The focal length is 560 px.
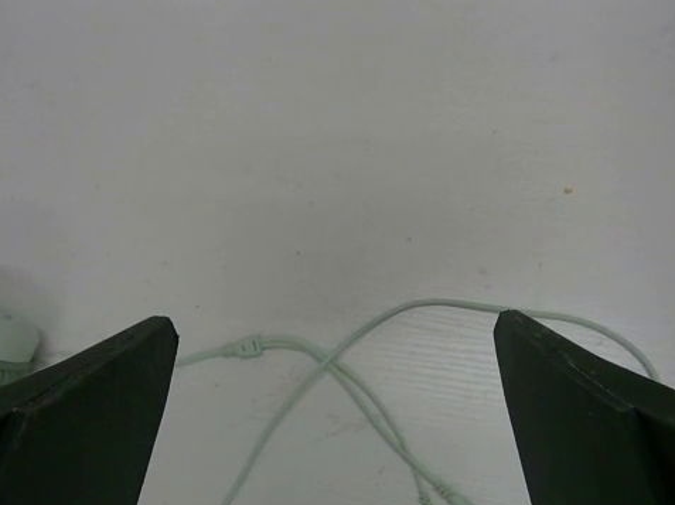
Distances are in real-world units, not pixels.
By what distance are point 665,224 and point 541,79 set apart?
0.516 ft

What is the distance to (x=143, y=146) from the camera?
505 millimetres

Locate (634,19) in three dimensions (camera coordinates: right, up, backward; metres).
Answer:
(0.260, 0.205, -0.478)

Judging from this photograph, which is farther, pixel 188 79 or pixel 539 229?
pixel 188 79

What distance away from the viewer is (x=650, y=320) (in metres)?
0.384

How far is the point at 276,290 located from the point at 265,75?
20.8cm

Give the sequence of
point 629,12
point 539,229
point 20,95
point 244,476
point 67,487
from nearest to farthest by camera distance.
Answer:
point 67,487 → point 244,476 → point 539,229 → point 629,12 → point 20,95

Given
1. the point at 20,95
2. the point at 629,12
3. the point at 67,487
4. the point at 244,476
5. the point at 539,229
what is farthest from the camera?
the point at 20,95

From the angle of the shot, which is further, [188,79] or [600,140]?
[188,79]

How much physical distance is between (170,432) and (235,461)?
5.4cm

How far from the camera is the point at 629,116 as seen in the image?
0.444m

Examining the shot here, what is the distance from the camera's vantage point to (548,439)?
10.9 cm

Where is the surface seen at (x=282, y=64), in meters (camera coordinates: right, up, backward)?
(-0.051, 0.173, -0.516)

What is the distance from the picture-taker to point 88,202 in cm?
49.1

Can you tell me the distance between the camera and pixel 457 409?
38.0 centimetres

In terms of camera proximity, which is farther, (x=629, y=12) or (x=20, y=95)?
(x=20, y=95)

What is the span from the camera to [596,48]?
0.473 m

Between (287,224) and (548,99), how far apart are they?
24.0 centimetres

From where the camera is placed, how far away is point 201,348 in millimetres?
426

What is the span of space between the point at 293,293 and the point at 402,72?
0.220m

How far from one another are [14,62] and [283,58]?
28.0 cm

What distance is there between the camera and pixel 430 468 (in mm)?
369

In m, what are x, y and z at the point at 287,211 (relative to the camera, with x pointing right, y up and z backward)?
(-0.040, 0.033, -0.458)
